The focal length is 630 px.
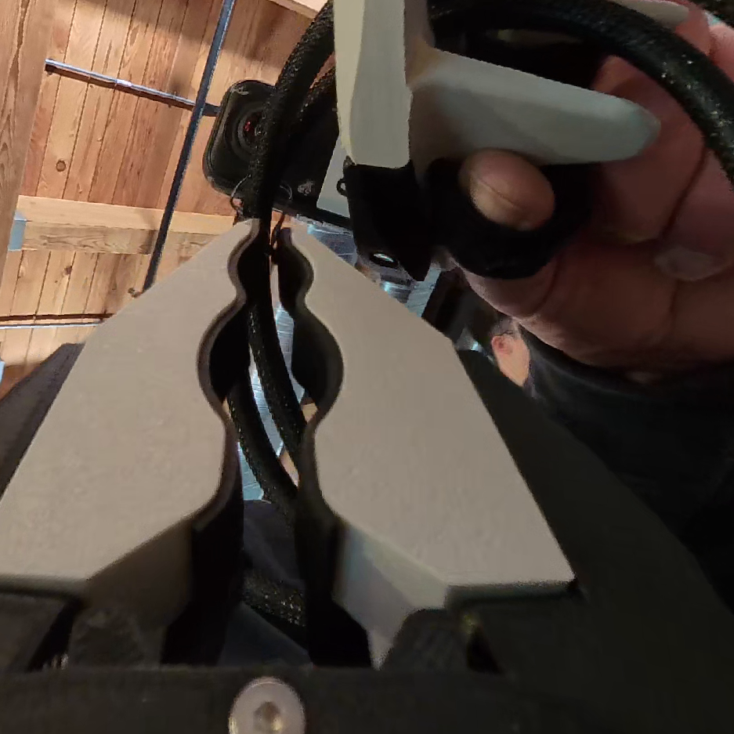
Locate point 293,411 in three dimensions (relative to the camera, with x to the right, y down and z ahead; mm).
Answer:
(-19, 9, 153)

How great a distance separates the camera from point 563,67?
14.4cm

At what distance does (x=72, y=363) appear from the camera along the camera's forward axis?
86 mm

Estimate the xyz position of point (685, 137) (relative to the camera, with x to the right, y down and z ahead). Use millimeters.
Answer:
(67, -51, 144)

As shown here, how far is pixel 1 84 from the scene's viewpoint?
1728mm

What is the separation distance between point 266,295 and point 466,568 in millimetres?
79

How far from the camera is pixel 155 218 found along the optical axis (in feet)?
9.612

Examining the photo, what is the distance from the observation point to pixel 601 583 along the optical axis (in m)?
0.072

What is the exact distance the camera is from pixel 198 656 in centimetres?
22.2

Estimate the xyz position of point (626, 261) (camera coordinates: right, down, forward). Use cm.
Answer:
(6.7, -3.1, 18.1)

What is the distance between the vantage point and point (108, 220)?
2661mm

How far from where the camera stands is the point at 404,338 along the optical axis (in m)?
0.099

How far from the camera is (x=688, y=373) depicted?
0.218 meters
